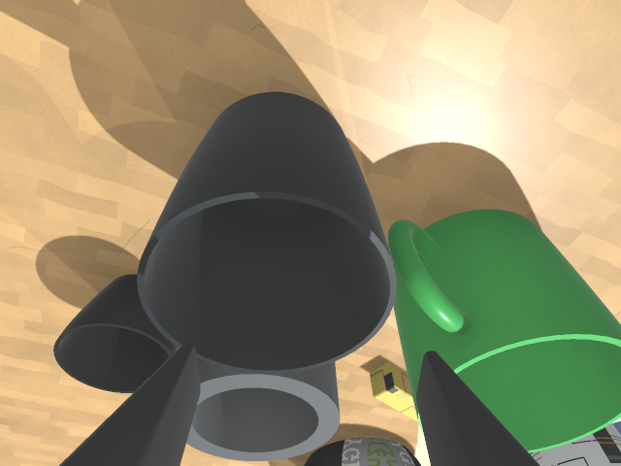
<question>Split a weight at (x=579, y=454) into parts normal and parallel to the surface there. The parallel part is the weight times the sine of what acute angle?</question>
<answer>87 degrees</answer>
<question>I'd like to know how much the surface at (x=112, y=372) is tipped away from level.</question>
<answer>80 degrees</answer>
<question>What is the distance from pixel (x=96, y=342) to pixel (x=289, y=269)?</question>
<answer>12.9 cm</answer>
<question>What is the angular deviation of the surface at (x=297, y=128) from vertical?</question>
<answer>3 degrees</answer>
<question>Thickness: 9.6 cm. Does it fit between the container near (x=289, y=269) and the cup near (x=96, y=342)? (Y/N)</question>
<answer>N</answer>
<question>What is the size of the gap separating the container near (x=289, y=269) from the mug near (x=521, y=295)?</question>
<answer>1.0 cm</answer>
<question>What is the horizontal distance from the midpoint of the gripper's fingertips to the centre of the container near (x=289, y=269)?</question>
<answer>1.2 cm</answer>
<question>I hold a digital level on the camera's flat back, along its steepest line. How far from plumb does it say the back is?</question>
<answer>52 degrees</answer>
